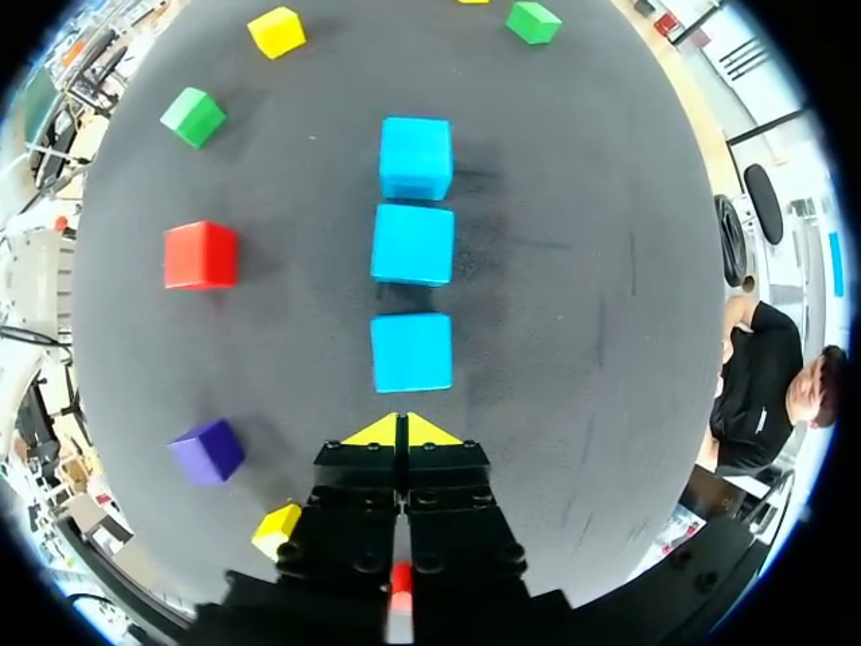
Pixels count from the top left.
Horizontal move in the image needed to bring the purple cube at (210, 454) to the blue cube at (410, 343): right.
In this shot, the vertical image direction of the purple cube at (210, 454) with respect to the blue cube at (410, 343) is down.
